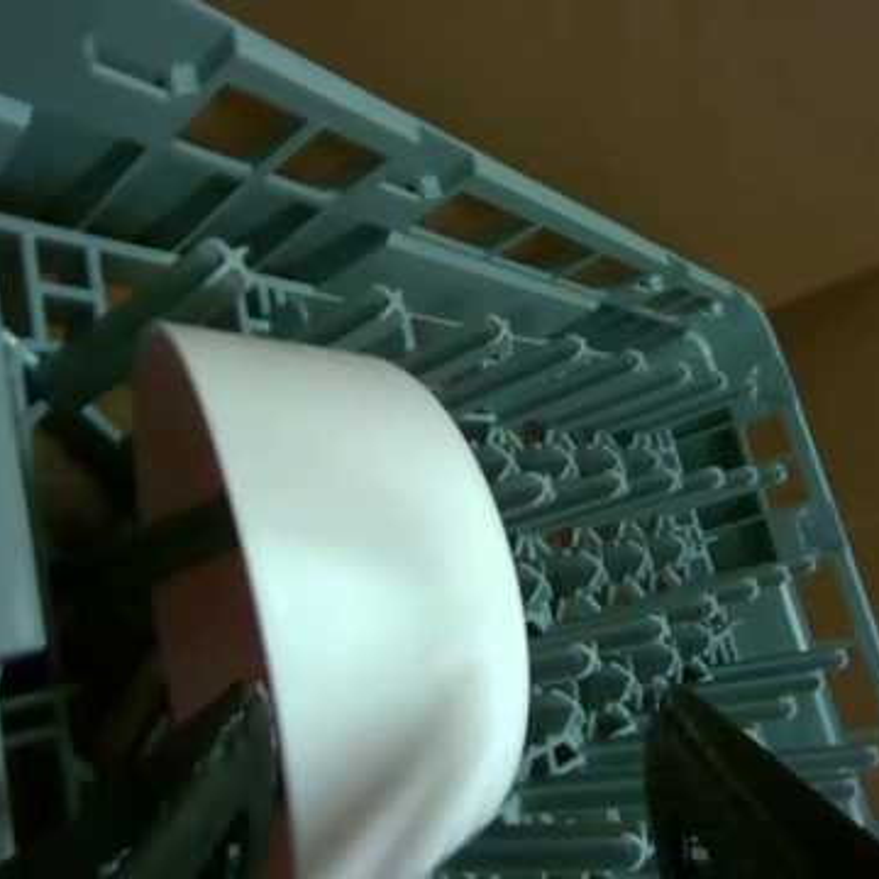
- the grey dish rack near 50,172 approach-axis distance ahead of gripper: 0.128 m
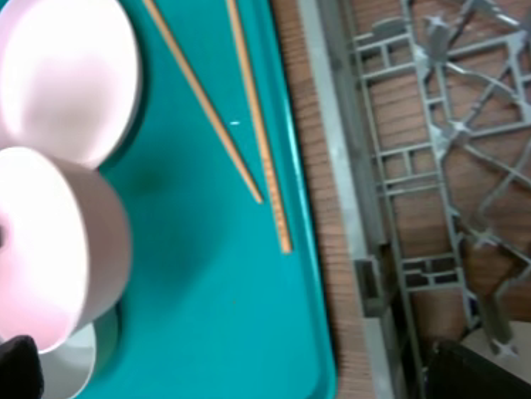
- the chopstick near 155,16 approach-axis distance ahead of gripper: 0.334 m
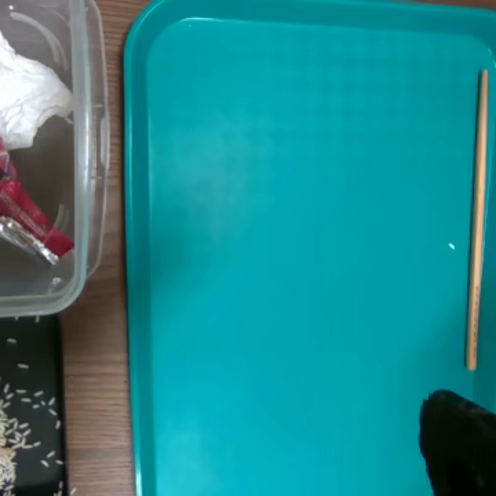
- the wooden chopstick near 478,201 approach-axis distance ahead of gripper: 0.261 m
